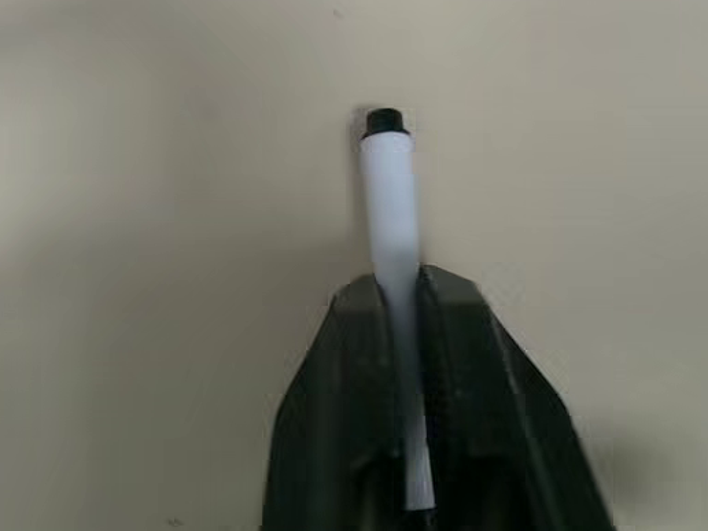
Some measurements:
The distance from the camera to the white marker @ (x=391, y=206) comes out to 97 mm.
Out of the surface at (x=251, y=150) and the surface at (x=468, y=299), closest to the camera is the surface at (x=468, y=299).
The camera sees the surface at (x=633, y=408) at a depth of 95 mm.
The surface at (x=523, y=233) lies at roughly 100 mm from the camera.
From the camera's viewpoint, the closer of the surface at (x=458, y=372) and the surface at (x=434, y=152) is the surface at (x=458, y=372).
